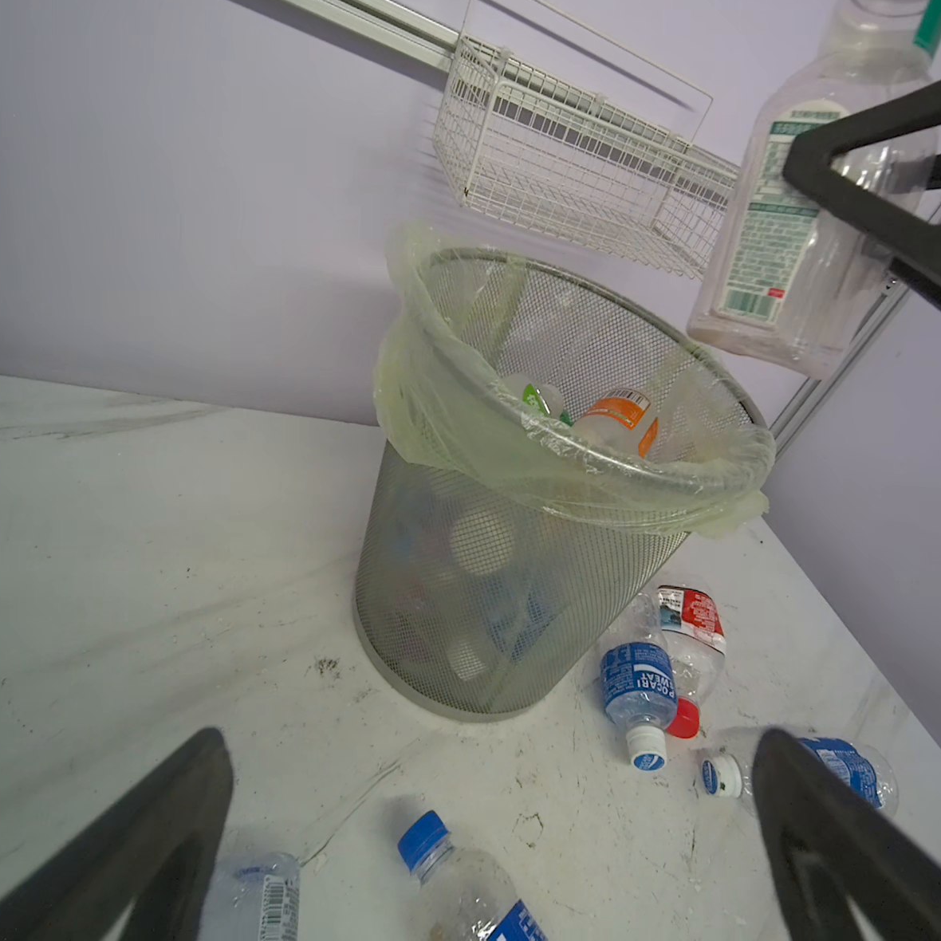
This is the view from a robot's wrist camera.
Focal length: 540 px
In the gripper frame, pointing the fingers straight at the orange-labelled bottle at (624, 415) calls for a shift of 9.6 centimeters to the right and 7.3 centimeters down.
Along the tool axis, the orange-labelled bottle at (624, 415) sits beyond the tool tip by 31.8 centimeters.
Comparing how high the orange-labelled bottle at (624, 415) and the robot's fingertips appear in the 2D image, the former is higher.
